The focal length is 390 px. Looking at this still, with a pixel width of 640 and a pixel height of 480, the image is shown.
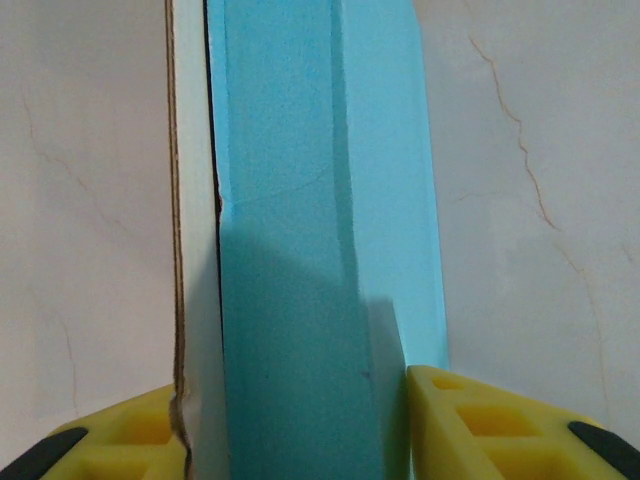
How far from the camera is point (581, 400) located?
0.155m

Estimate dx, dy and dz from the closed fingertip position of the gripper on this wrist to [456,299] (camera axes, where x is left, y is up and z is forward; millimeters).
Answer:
(-60, 7, 86)

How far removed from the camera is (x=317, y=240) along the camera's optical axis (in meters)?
0.067

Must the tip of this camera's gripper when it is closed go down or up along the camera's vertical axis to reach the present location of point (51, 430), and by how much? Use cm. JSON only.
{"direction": "down", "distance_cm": 12.7}

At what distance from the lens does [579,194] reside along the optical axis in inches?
6.23

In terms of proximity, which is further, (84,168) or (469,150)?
(84,168)

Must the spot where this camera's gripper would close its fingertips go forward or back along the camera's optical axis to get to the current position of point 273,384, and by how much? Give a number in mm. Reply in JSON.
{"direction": "back", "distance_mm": 27}

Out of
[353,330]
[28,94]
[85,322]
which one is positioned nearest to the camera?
[353,330]

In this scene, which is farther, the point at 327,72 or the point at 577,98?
the point at 577,98

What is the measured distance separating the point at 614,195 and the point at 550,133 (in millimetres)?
35

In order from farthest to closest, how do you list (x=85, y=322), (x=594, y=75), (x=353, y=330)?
(x=85, y=322), (x=594, y=75), (x=353, y=330)

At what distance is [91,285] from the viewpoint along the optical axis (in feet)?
1.021

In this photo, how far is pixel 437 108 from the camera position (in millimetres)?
187

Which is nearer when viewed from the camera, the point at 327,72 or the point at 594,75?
the point at 327,72

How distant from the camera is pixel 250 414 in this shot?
6.7 centimetres

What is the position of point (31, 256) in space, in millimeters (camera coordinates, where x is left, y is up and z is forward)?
(265, -16, 357)

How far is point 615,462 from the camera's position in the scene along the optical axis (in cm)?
5.4

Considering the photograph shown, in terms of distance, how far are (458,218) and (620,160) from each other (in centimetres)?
6.5

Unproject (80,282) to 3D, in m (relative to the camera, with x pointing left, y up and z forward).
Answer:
(0.196, -0.035, 0.319)

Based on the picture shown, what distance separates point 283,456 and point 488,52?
18.5 cm

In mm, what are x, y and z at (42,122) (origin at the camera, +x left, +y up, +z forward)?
(257, 108, 359)

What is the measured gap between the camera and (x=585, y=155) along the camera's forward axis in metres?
0.158

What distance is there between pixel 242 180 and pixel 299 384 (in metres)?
0.037

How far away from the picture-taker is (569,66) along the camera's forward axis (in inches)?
6.39

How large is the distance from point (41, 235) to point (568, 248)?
402 millimetres

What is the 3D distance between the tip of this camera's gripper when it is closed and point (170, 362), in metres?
0.207

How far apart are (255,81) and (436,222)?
0.132 meters
